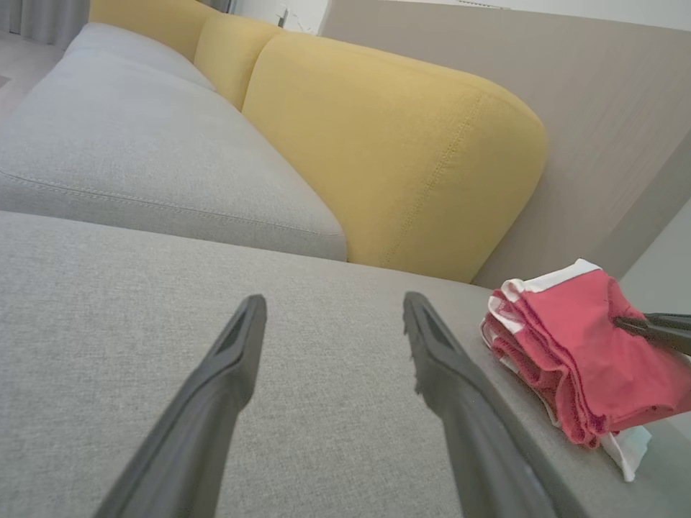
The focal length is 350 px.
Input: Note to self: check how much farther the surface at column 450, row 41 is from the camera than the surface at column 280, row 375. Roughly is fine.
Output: 32 inches.
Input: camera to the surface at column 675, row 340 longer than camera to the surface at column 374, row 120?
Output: Nope.
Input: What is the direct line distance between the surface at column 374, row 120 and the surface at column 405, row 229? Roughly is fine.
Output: 10 inches.
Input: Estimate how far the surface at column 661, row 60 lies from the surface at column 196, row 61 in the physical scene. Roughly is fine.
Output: 92 inches.
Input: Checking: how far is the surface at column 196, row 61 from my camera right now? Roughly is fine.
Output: 87 inches.
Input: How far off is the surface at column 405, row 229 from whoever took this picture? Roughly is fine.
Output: 26 inches.
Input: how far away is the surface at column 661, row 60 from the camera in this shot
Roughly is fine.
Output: 25 inches.
